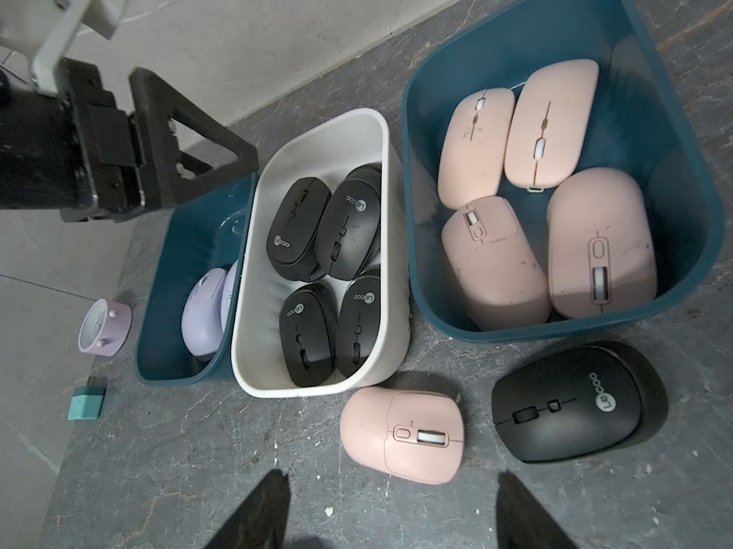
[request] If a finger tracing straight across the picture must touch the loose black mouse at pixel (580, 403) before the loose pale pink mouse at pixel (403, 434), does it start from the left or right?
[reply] Right.
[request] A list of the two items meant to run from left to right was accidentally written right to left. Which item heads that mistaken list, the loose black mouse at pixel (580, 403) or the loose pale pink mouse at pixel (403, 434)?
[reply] The loose black mouse.
